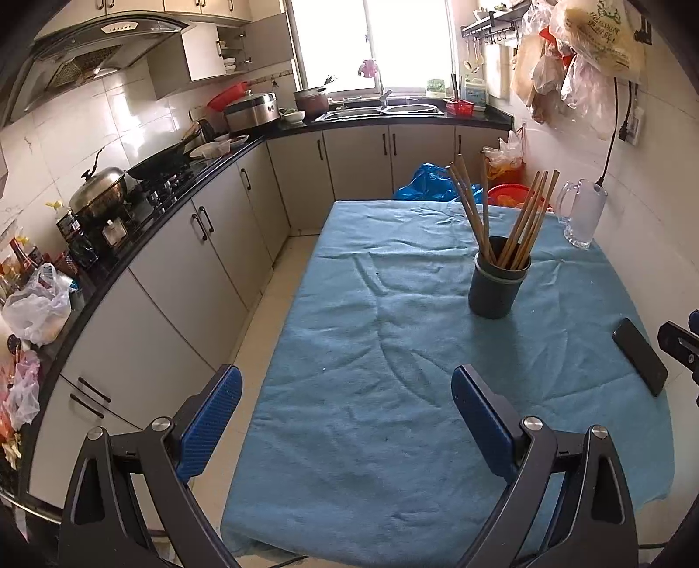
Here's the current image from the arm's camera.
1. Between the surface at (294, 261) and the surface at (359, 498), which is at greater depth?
The surface at (294, 261) is deeper.
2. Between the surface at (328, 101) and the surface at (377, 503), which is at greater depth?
The surface at (328, 101) is deeper.
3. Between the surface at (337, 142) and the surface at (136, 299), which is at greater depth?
The surface at (337, 142) is deeper.
